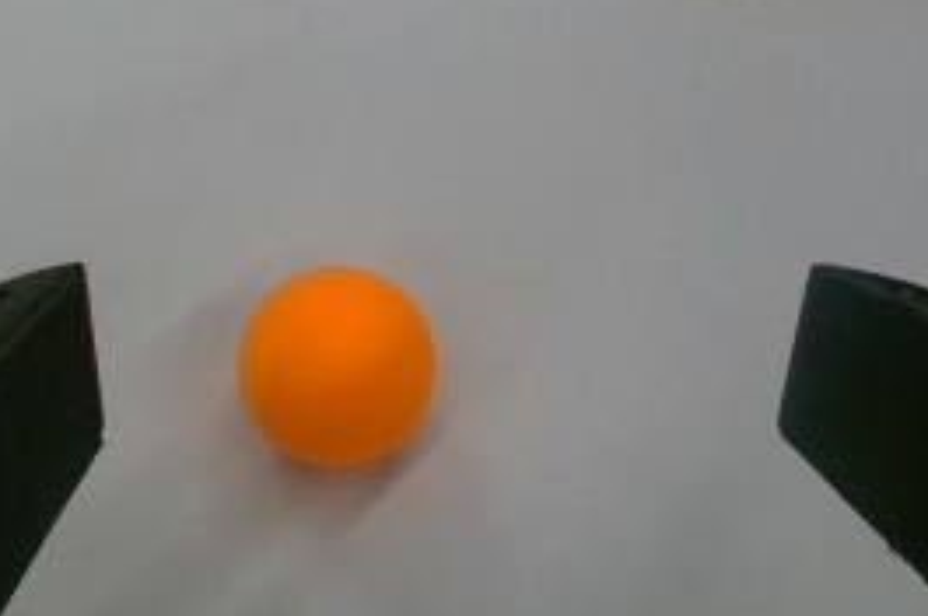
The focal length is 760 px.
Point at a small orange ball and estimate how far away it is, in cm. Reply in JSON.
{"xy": [334, 369], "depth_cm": 14.2}
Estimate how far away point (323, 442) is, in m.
0.147
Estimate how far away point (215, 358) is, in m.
0.176
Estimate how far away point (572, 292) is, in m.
0.198
